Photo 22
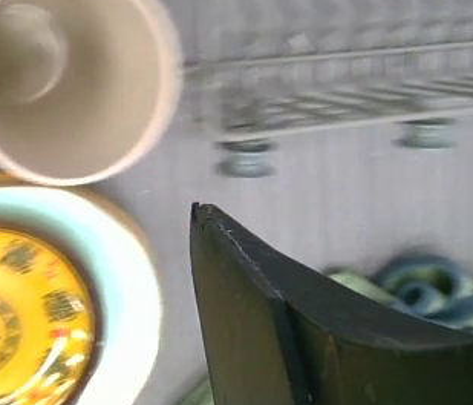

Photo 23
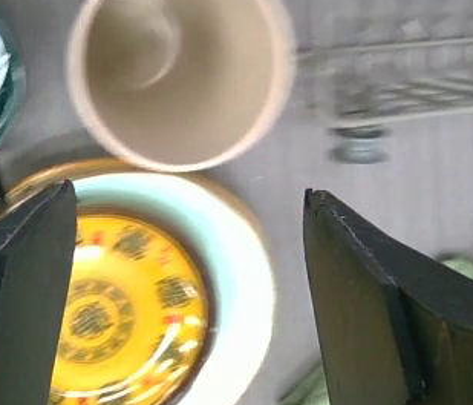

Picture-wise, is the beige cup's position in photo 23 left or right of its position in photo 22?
Right.

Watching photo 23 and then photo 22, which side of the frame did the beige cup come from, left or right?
Right.

